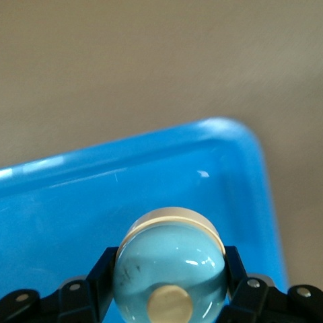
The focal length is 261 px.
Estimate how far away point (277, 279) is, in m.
0.211
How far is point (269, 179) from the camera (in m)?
0.232
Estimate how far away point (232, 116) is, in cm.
22.3
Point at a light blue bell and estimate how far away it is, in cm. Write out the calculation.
Position in the image: (169, 259)
Edge pixels: (115, 265), (225, 265)
Size in pixels = 225 - 115 = 110 px
True size: about 5.4 cm
Distance from the camera = focal length * true size / size in pixels = 261 * 5.4 / 110 = 12.8 cm
